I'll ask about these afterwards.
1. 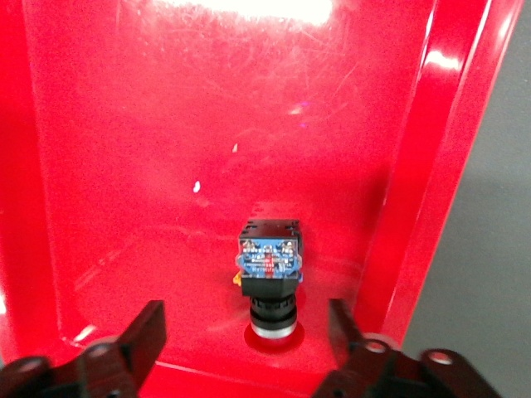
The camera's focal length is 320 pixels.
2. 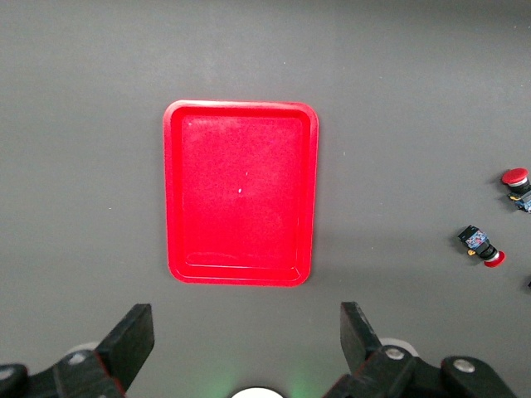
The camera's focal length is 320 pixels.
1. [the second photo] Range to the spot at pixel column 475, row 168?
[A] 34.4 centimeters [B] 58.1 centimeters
[B] 58.1 centimeters
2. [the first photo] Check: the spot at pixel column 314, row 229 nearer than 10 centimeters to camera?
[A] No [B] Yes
[A] No
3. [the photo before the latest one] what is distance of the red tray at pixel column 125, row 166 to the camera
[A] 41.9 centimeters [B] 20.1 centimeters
[B] 20.1 centimeters
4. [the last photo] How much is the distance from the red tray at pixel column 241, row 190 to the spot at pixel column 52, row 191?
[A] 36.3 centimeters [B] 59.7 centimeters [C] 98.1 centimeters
[A] 36.3 centimeters
